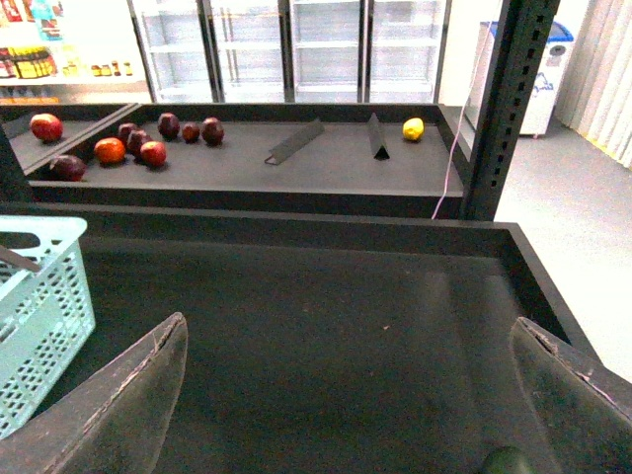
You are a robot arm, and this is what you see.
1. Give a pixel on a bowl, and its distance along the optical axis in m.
no bowl in this image
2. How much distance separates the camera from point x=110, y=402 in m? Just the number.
0.069
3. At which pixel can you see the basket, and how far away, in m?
x=44, y=317, 0.509 m
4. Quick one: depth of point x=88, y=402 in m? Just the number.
0.069
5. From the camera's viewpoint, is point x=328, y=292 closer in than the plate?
no plate in view
